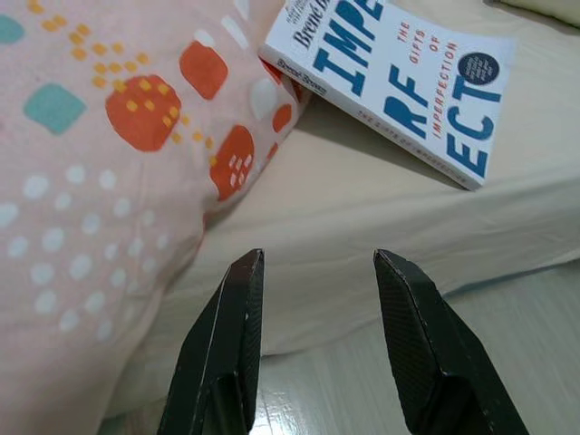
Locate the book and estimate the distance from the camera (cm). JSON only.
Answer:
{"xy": [398, 82], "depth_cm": 29.6}

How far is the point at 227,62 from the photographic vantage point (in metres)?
0.211

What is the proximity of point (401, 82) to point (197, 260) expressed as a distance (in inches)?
8.42

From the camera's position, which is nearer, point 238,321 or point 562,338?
point 238,321

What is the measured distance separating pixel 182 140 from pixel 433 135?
199mm

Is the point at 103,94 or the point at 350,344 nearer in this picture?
the point at 103,94

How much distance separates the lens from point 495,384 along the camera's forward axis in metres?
0.066

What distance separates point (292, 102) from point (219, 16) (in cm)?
7.6

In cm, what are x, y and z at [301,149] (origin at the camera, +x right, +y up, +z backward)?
(0.6, 5.0, -27.7)

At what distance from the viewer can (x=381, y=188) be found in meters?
0.279

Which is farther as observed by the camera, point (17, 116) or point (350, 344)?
point (350, 344)

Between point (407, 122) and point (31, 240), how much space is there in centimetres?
25.0

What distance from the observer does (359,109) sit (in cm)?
26.7

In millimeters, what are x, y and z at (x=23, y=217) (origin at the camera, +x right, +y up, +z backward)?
(-97, 0, -130)

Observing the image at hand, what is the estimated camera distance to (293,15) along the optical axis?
26.1 cm

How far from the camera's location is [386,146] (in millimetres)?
293

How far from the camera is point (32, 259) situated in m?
0.133

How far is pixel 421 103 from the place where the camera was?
298 mm
